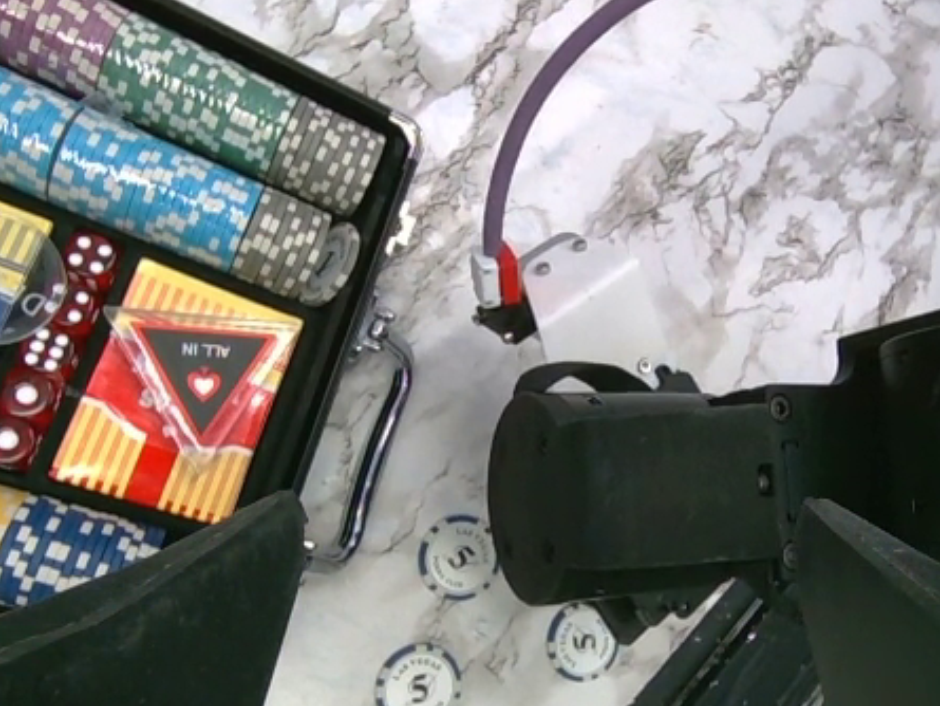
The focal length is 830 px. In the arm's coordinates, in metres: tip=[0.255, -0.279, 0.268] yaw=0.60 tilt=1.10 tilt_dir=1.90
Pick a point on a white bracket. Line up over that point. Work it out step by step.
White bracket: pixel (588, 294)
Where the gripper would land: (309, 540)
Offset right in the image ≈ 0.075 m
Offset up in the image ≈ 0.088 m
Image right, in the arm's axes = (cos(yaw), sin(yaw)) = (cos(0.60), sin(0.60)) = (0.825, 0.565)
Image up, in the arm's axes = (-sin(yaw), cos(yaw)) = (-0.565, 0.825)
Move = offset right × image right + offset up × image up = 0.075 × (0.825, 0.565) + 0.088 × (-0.565, 0.825) = (0.012, 0.115) m
Goal = tip + move = (0.255, -0.279) + (0.012, 0.115) = (0.267, -0.164) m
Distance to move = √(0.012² + 0.115²) = 0.116 m
Lined up before moving (within 0.02 m)? 0.116 ≥ 0.02, so no
